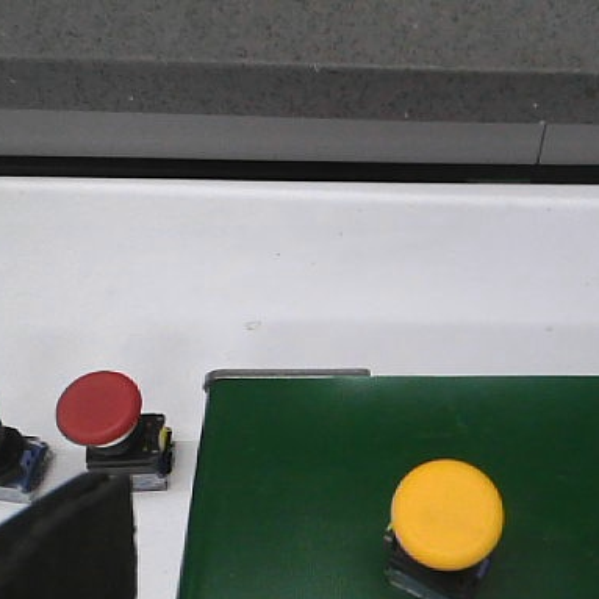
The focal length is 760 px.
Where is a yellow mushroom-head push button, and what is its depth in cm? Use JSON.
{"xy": [0, 462], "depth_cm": 37.7}
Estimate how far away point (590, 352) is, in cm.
45.8
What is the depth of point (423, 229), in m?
0.506
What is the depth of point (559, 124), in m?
0.486
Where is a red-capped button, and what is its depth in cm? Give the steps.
Position in the image: (100, 402)
Endpoints: (57, 408), (139, 408)
Size in the image = 139 − 57 = 82 px
True size ≈ 3.7 cm
Depth = focal length × true size / size in the image = 760 × 3.7 / 82 = 34.3 cm
